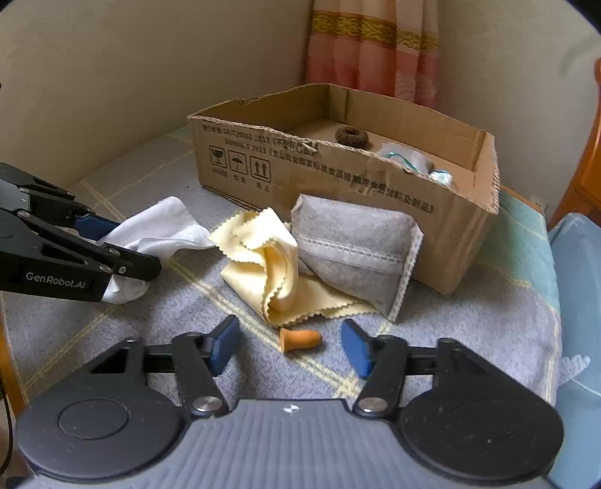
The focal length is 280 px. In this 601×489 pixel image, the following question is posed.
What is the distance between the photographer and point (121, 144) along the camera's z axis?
1.141ft

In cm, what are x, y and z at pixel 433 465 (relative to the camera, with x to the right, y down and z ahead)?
(2.5, 3.7, 3.5)

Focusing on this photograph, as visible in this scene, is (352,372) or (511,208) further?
(511,208)

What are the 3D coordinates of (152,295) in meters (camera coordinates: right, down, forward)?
(-0.098, 0.026, 0.177)

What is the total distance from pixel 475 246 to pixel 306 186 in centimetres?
12.0

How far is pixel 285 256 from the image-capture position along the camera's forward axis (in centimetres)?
15.7

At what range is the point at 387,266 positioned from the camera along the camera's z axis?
0.160 metres

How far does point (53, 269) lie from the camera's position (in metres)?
0.090

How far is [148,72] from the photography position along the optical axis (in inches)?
12.63

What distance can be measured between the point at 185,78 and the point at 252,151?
331 millimetres

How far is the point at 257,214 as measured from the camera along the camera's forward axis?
0.202 m

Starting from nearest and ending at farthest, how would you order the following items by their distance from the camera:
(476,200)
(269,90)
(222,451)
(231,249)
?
(222,451)
(231,249)
(476,200)
(269,90)

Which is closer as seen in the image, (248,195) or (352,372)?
(352,372)

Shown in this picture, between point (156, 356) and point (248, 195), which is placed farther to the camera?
point (248, 195)

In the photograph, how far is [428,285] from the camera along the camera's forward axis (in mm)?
178

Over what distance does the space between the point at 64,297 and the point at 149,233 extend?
0.333 ft

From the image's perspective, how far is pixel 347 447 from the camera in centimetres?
4.4

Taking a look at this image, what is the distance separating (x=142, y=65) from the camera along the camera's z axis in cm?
30.4

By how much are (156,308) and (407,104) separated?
37.5 cm

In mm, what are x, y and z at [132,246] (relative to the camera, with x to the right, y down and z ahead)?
(-113, -8, 175)

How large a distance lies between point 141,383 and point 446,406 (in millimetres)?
76

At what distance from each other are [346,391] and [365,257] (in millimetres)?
79

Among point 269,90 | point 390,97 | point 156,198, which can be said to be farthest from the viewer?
point 269,90
